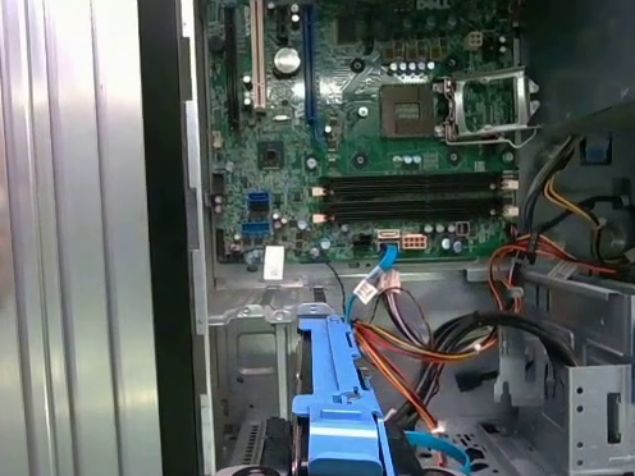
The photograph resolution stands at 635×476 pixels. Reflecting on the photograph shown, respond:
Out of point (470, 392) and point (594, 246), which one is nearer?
point (594, 246)

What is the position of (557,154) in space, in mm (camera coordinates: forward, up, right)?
(398, 65, 186)

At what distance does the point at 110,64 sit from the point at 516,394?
41.4 cm

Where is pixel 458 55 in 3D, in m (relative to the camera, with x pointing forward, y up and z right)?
(0.404, 0.144, 0.112)

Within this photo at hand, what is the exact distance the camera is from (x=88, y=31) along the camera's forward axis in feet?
1.361

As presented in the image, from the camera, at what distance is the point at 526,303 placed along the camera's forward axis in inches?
15.60

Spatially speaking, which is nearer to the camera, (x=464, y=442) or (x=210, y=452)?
(x=210, y=452)

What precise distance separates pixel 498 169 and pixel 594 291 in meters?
0.145

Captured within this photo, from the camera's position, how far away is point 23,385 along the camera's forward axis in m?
0.430

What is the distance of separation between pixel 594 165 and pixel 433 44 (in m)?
0.166

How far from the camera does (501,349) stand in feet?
1.218

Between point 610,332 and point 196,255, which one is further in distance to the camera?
point 610,332

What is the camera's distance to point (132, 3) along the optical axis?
0.415 m

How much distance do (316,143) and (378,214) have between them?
7.4cm

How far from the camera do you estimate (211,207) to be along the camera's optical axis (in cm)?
40.3

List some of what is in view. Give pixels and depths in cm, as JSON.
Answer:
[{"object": "disk", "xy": [341, 426], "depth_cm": 12.7}]

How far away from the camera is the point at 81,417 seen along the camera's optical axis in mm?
430

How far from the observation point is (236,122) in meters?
0.400
